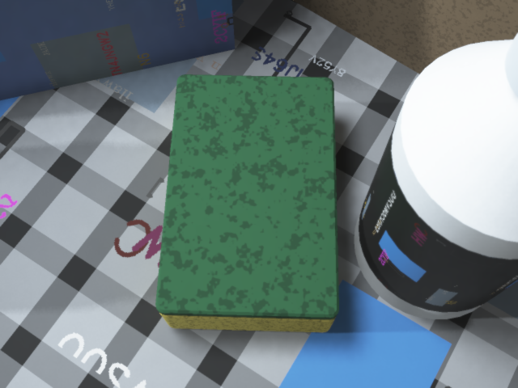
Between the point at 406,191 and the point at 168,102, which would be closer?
the point at 406,191

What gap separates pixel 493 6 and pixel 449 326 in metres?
0.136

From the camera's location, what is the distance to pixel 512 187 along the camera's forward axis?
16.1 centimetres

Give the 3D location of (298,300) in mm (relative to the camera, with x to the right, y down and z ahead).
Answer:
(15, 41, 233)

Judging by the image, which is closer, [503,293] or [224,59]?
[503,293]

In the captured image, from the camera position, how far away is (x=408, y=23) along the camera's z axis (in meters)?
0.289

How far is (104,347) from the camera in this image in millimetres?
260

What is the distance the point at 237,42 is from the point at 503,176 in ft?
0.633

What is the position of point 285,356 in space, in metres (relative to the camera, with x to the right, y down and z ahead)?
(0.011, 0.069, 0.257)

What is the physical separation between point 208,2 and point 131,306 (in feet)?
0.467

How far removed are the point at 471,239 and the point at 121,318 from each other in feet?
0.508

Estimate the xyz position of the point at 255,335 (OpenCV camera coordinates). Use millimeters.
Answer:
(-2, 61, 261)

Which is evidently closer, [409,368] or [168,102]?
[409,368]

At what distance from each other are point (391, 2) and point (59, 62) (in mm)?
160

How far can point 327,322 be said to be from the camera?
23.9 centimetres

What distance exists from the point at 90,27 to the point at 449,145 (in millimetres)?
180

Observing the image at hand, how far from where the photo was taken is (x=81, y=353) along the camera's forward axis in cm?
25.9

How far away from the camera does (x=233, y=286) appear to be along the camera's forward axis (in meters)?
0.235

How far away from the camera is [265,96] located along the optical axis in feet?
0.881

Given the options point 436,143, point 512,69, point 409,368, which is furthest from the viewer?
point 409,368

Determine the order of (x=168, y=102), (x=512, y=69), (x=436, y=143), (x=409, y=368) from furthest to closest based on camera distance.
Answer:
(x=168, y=102) > (x=409, y=368) > (x=436, y=143) > (x=512, y=69)

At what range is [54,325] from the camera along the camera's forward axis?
0.263 metres

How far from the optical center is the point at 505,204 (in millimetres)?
164
